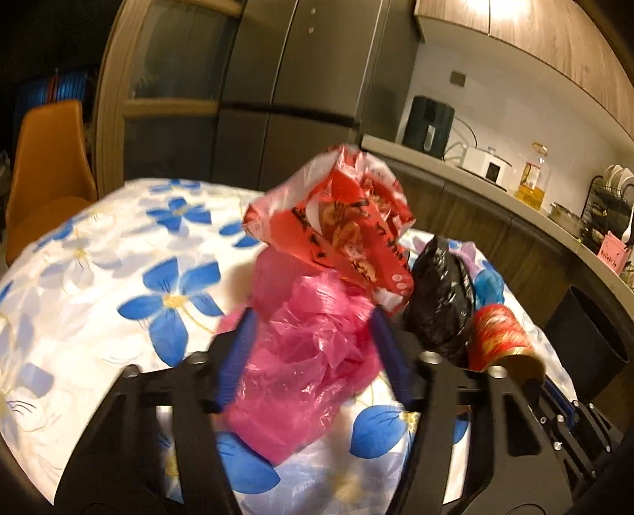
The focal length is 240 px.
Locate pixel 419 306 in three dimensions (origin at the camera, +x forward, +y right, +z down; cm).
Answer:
(14.4, 6.9, 3.5)

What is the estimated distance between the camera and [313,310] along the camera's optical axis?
115 millimetres

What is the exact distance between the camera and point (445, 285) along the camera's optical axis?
14.0 cm

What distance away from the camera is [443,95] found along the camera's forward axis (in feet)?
3.300

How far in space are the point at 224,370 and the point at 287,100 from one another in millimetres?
950

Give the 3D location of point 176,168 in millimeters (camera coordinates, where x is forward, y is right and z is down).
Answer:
(1027, -699, -422)

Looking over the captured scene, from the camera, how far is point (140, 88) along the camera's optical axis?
24.94 inches

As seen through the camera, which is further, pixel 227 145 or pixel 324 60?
pixel 227 145

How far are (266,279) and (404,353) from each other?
0.319 ft

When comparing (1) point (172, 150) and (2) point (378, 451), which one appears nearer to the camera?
(2) point (378, 451)

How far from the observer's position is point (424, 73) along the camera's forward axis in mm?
1004

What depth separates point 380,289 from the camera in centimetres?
13.9

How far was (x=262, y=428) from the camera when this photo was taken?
8.5cm

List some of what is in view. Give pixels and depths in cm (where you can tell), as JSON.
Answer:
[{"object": "cup", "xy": [495, 337], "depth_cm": 13.3}, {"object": "orange chair", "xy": [48, 159]}, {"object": "flowered tablecloth", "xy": [119, 285], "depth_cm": 15.5}, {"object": "crumpled pink plastic bag", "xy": [301, 369], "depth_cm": 10.1}, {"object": "red printed bag", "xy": [341, 222], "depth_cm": 13.1}]

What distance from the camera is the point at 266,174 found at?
37.56 inches

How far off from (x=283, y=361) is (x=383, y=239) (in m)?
0.084

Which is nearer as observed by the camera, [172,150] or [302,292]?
[302,292]

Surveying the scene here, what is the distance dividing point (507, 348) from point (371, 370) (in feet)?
0.325
